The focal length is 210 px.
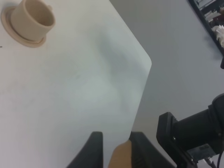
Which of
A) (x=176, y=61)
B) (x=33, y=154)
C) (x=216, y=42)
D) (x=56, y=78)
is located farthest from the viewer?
(x=216, y=42)

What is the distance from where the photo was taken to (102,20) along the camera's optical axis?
57.2 cm

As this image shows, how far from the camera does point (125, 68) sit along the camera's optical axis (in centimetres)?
55.2

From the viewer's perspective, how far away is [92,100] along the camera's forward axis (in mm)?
392

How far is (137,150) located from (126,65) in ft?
1.508

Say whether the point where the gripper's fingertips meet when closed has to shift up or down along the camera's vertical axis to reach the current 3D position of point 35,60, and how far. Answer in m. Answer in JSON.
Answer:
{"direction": "up", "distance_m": 0.068}

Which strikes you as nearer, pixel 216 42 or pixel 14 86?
pixel 14 86

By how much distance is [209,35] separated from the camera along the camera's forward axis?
119.4 centimetres

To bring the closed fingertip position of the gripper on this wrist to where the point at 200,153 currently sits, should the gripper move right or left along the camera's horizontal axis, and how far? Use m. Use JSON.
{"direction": "right", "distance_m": 0.188}

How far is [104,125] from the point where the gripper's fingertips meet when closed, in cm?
26.6

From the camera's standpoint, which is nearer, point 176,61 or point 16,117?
point 16,117

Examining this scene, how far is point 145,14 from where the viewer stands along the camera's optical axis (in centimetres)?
86.3

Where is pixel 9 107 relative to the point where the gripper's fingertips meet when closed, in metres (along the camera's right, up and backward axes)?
(-0.131, 0.003, -0.139)

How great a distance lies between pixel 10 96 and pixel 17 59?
61 mm

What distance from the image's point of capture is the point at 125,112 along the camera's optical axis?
46.0 centimetres

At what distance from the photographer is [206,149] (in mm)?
463

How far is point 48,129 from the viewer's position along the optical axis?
29.1cm

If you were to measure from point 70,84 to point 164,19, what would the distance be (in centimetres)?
70.9

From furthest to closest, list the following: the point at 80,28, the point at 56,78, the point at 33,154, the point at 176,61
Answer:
the point at 176,61, the point at 80,28, the point at 56,78, the point at 33,154

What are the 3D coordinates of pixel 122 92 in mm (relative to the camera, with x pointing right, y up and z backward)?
(20, -16, -488)

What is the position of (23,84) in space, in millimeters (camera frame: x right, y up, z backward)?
(-123, 1, -292)

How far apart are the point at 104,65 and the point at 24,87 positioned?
0.215 m

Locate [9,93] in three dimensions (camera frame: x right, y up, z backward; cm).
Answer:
(-13.1, -1.1, -27.1)

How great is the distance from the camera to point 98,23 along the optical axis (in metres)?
0.549
